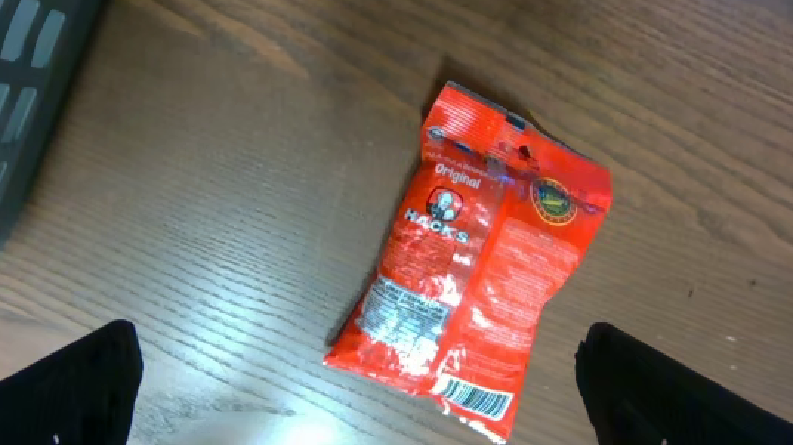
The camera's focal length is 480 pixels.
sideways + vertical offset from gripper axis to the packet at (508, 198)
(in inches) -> 3.1 right, then 1.7 down
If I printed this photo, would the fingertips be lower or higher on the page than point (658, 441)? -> higher
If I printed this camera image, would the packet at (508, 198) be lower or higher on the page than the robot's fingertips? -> higher
